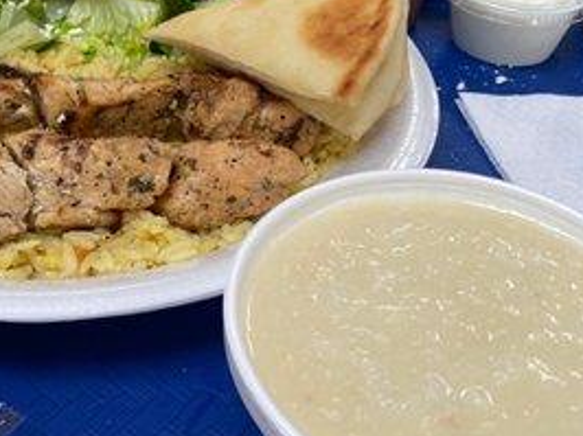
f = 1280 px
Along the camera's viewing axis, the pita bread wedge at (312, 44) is 0.44 metres out.
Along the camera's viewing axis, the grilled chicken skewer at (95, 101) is 0.45 metres out.
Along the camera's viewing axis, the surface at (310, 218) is 0.34 metres out.
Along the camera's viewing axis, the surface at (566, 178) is 0.44 metres out.
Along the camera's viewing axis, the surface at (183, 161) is 0.42 metres out.
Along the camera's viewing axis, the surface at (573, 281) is 0.33 metres out.
